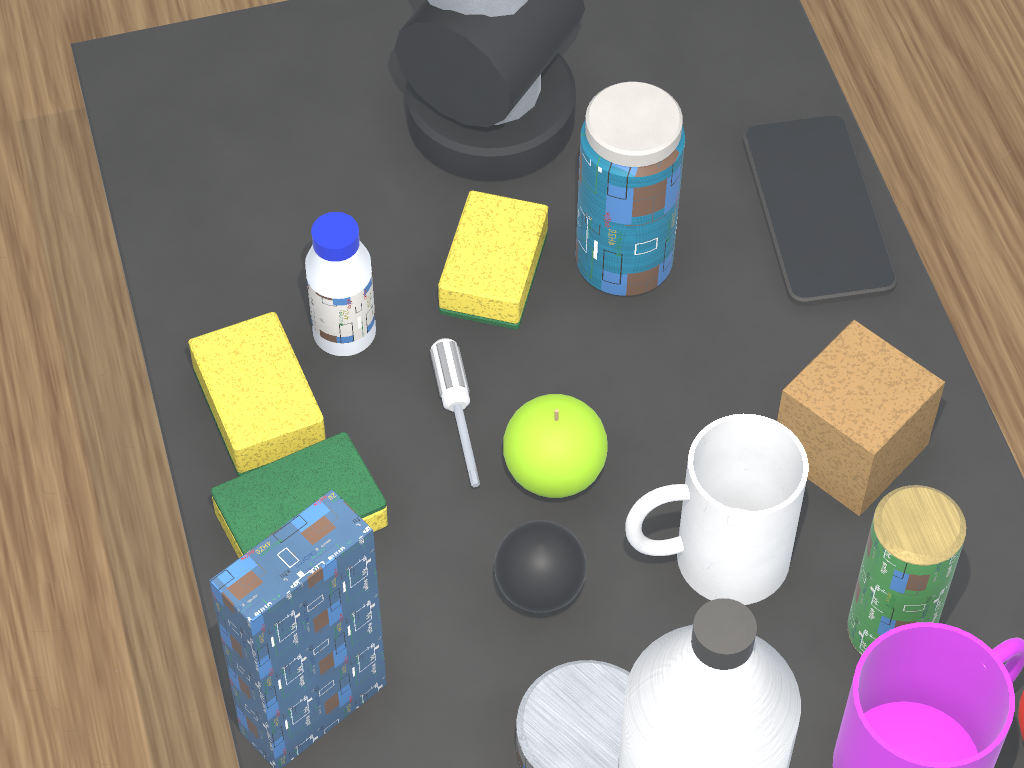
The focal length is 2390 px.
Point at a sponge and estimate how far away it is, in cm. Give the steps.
Location: (256, 392)
Edges: (229, 326), (284, 456)
Size in pixels = √((284 − 229)² + (456 − 326)²) = 141 px
True size ≈ 9.7 cm
Depth = focal length × true size ÷ size in pixels = 2390 × 9.7 ÷ 141 = 164.4 cm
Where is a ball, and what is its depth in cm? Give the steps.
Location: (540, 566)
Edges: (499, 587), (581, 546)
Size in pixels = √((581 − 499)² + (587 − 546)²) = 92 px
True size ≈ 5.6 cm
Depth = focal length × true size ÷ size in pixels = 2390 × 5.6 ÷ 92 = 145.5 cm
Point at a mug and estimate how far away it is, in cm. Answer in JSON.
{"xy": [724, 535], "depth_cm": 142.4}
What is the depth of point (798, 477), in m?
1.44
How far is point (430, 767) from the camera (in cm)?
142.8
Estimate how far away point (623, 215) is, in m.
1.54
